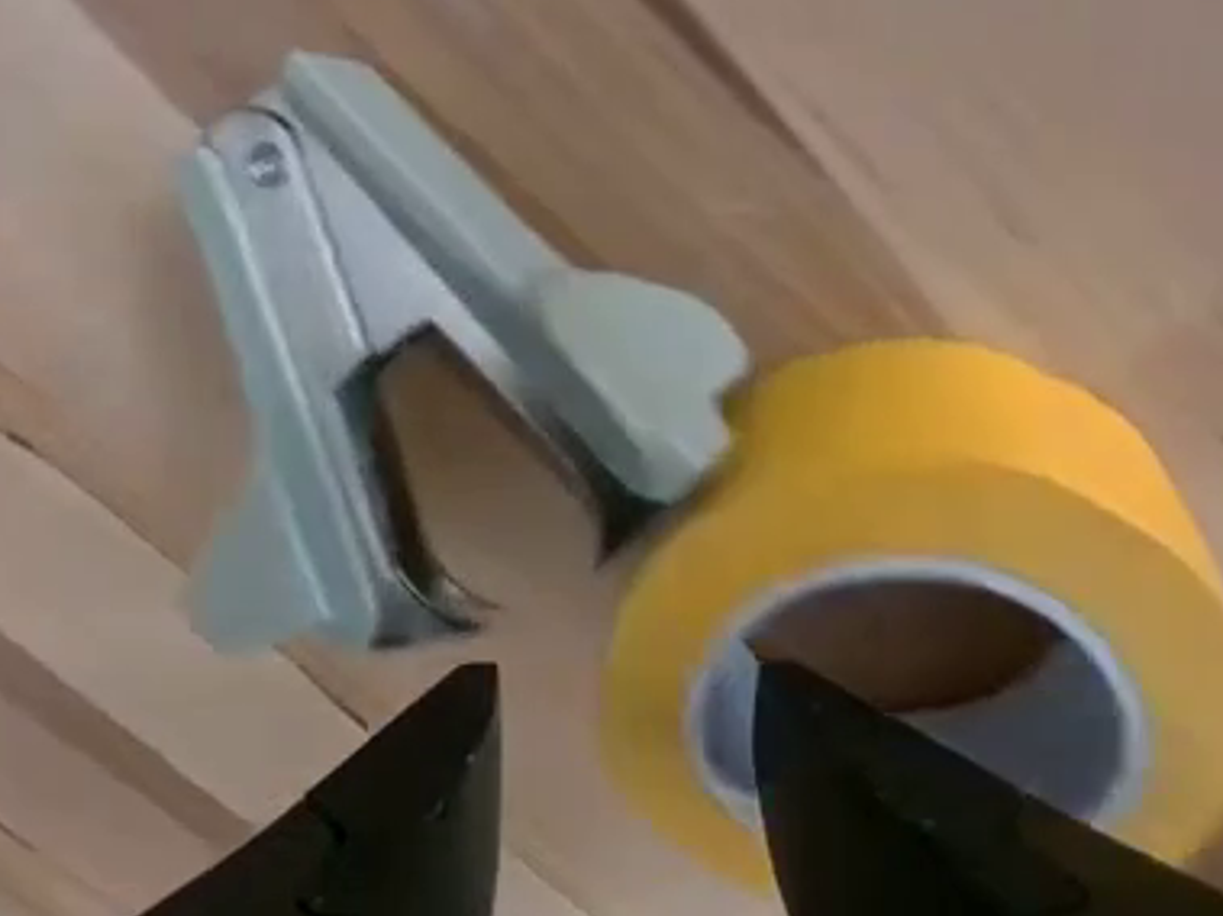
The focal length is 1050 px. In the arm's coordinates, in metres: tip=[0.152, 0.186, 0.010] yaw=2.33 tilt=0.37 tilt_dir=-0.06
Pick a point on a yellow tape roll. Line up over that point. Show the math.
Yellow tape roll: at (927, 469)
Where the gripper would land: (640, 699)
Offset right in the image ≈ 0.022 m
Offset up in the image ≈ 0.032 m
Image right, in the arm's axes = (cos(yaw), sin(yaw)) = (cos(2.33), sin(2.33)) = (-0.688, 0.725)
Image up, in the arm's axes = (-sin(yaw), cos(yaw)) = (-0.725, -0.688)
Move = offset right · image right + offset up · image up = 0.022 · (-0.688, 0.725) + 0.032 · (-0.725, -0.688) = (-0.038, -0.006) m
Target = tip + move = (0.152, 0.186) + (-0.038, -0.006) = (0.114, 0.180) m
Distance to move = √((-0.038)² + (-0.006)²) = 0.038 m
Already lined up (within 0.02 m)? 0.038 ≥ 0.02, so no
